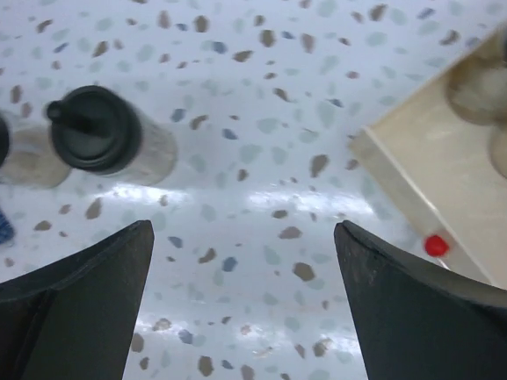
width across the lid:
6.2 cm.
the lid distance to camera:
23.6 cm.
